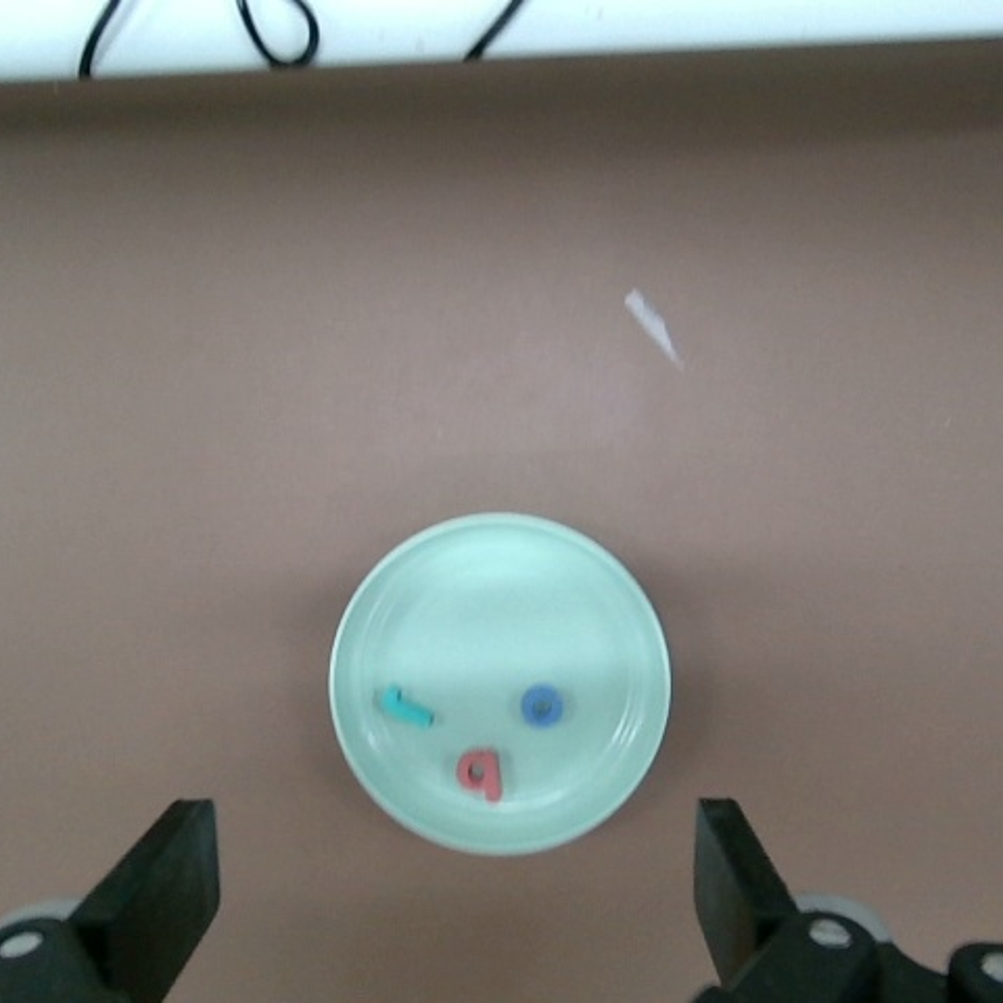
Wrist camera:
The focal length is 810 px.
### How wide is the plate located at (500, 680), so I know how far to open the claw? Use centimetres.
approx. 19.6 cm

